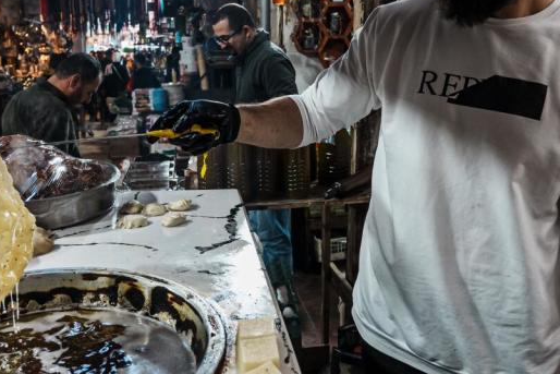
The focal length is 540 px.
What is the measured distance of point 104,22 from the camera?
45.4 ft

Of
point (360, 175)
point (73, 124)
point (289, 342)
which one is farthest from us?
point (73, 124)

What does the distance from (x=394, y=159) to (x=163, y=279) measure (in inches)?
35.8

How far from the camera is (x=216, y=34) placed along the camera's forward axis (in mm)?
4950

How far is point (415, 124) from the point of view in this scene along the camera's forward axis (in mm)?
1740

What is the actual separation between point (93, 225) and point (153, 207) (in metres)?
0.29

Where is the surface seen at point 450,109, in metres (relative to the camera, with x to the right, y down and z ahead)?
(0.53, -0.24, 1.67)

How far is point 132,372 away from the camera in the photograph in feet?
5.41

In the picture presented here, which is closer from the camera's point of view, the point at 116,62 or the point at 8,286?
the point at 8,286

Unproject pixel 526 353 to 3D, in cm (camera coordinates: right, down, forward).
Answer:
(73, 49, 162)

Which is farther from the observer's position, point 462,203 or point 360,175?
point 360,175

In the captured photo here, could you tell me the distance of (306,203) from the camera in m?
3.62

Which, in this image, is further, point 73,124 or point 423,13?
point 73,124

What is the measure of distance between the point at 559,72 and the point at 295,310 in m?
2.85

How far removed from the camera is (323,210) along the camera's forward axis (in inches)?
142

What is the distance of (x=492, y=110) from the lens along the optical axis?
1609 mm

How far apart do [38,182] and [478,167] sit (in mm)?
1914

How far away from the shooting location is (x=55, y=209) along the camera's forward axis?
2.44 metres

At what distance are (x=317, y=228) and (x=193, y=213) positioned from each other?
8.91 ft

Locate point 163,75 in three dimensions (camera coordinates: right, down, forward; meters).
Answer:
(-3.46, -3.33, 16.05)

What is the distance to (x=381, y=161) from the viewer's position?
6.16ft

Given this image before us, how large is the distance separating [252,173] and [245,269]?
162 centimetres

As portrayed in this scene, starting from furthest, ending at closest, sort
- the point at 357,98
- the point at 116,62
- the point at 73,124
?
the point at 116,62
the point at 73,124
the point at 357,98
